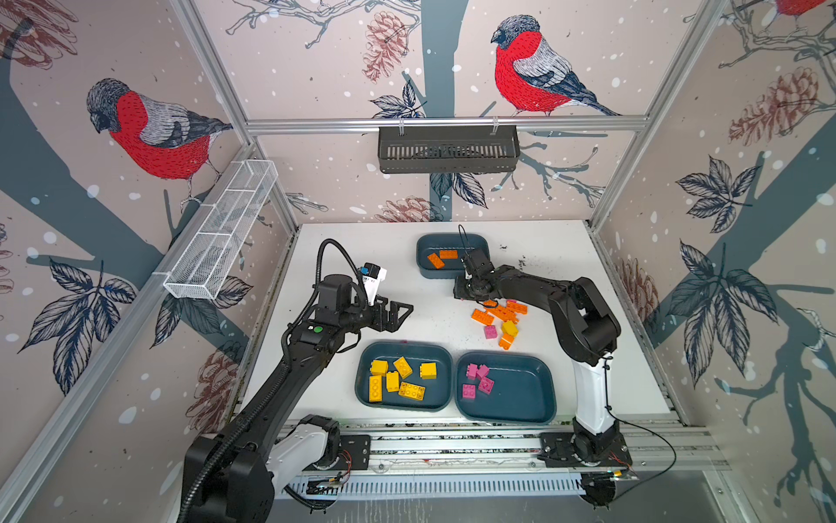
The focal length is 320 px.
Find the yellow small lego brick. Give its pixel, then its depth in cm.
(510, 328), 93.8 cm
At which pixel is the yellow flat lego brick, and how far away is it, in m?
(401, 365), 0.877 m
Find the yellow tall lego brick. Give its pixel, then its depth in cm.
(392, 378), 83.9 cm
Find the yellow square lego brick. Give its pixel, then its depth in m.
(428, 370), 0.853 m
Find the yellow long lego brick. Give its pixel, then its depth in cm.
(375, 382), 85.2 cm
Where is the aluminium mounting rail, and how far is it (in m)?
(438, 453), 0.753 m
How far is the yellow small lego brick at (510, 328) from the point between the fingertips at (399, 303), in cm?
35.9
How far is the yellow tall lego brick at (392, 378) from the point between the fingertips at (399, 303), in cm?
20.8
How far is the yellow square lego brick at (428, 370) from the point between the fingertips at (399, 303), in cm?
20.9
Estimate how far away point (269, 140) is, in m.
1.021
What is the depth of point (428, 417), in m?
0.808
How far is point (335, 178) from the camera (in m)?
1.145
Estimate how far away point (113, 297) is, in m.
0.577
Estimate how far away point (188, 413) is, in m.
0.741
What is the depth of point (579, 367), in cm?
59.1
